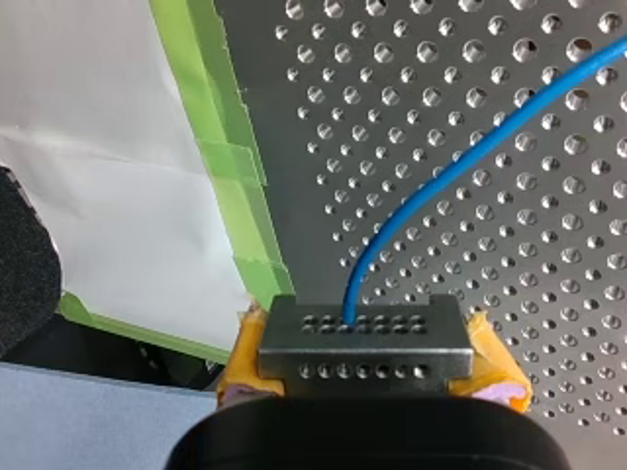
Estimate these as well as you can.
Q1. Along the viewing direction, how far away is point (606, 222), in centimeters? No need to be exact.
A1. Point (606, 222) sits about 25 centimeters away.

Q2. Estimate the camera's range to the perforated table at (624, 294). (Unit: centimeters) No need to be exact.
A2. Looks like 27 centimeters.

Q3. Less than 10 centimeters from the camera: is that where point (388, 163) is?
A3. No.

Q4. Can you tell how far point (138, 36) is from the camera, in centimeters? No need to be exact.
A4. 33 centimeters.

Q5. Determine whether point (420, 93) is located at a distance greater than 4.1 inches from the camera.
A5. Yes.

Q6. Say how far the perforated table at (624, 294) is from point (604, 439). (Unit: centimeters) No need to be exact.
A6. That's roughly 12 centimeters.

